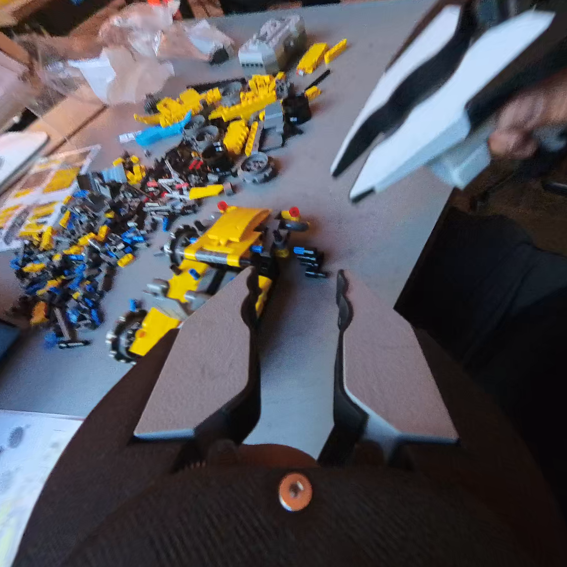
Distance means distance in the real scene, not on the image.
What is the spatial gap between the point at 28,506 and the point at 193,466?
0.710ft

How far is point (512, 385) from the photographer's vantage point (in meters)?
0.17

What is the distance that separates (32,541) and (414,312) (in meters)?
0.28

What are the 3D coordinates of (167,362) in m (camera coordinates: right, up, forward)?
(-0.033, -0.023, 0.081)

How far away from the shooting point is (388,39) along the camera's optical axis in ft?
1.21

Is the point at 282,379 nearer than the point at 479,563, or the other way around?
the point at 479,563

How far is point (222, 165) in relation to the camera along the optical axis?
316 mm

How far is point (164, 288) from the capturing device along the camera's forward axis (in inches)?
7.34

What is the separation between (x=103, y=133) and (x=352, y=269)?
18.85 inches

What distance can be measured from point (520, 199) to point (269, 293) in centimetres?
113.6

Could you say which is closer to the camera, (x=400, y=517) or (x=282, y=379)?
(x=400, y=517)

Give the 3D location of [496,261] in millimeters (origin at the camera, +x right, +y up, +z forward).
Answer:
(208, 21, 261)

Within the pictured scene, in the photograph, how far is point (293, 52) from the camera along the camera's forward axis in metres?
0.41

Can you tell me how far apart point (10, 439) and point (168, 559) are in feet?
0.88

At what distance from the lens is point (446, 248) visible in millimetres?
285

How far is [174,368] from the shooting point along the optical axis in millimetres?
79

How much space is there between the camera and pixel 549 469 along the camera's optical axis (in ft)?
0.42

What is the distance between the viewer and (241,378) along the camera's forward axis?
75mm

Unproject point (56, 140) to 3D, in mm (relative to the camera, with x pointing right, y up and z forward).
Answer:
(-381, 239, 508)

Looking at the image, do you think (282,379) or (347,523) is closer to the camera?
(347,523)

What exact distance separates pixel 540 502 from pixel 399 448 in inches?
0.99
